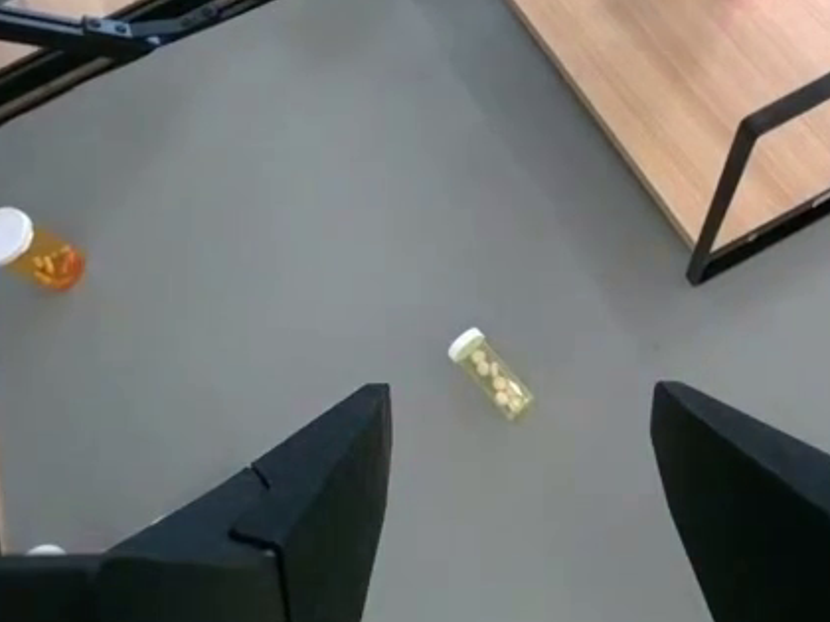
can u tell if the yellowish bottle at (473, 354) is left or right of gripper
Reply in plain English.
Measured against the claw, the yellowish bottle at (473, 354) lies left.
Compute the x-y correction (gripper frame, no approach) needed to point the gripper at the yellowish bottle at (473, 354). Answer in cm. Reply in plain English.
In the gripper's frame, pointing the fingers straight at the yellowish bottle at (473, 354) calls for a shift of 1.3 centimeters to the left and 12.4 centimeters down.
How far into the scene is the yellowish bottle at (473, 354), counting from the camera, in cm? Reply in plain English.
From the viewpoint of this photo, the yellowish bottle at (473, 354) is 43.1 centimeters away.
